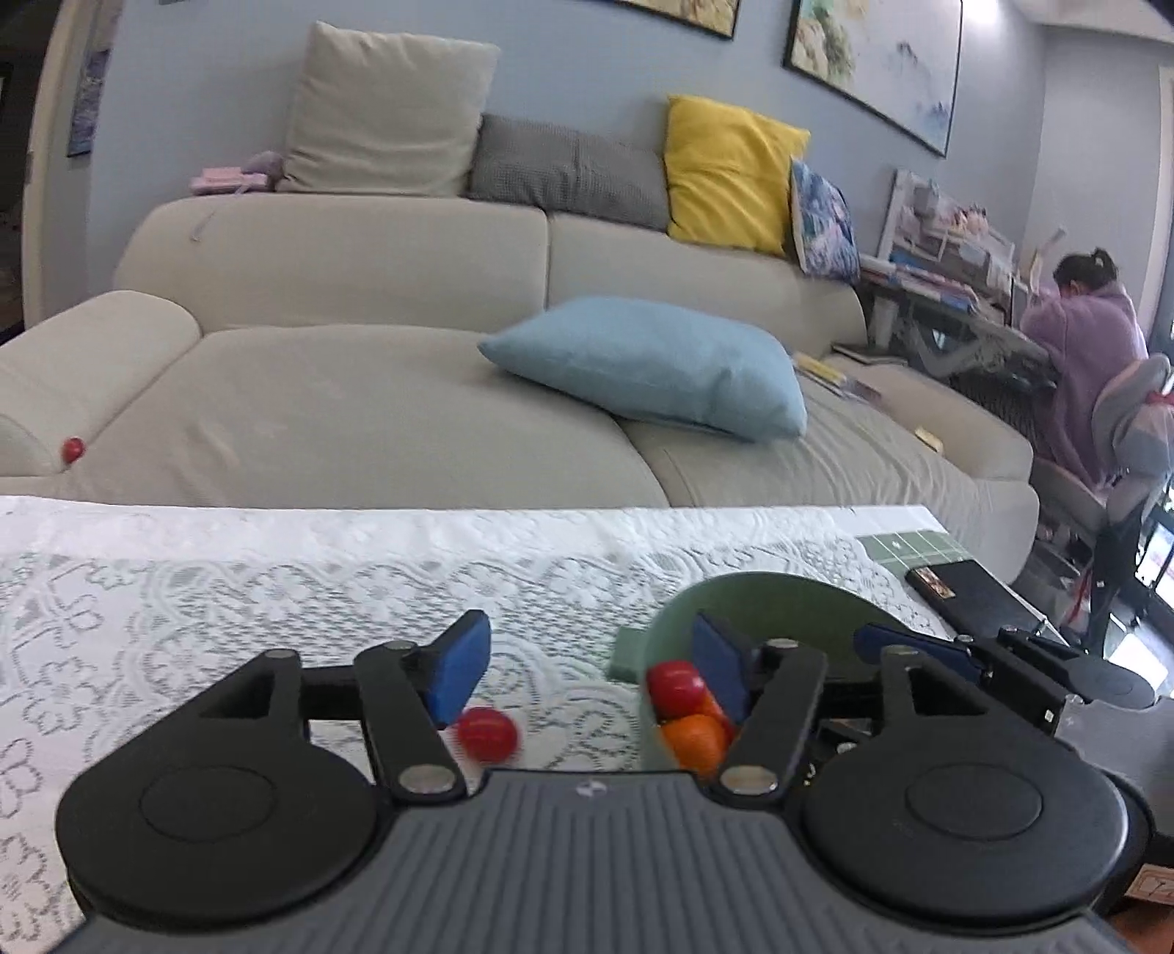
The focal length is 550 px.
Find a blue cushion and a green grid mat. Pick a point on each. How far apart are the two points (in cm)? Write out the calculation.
Blue cushion: pixel (654, 368), depth: about 70.3 cm
Green grid mat: pixel (910, 551), depth: about 57.1 cm
Offset across the image: about 37.9 cm
Depth offset = 70.3 - 57.1 = 13.2 cm
Straight-line distance = sqrt(offset across the image^2 + depth offset^2) = sqrt(37.9^2 + 13.2^2) = 40.1 cm
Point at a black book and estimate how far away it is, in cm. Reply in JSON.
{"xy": [969, 595], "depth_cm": 47.5}
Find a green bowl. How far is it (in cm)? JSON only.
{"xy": [778, 610], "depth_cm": 32.9}
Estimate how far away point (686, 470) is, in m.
0.67
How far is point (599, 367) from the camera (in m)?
0.71
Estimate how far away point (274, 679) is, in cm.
8.1
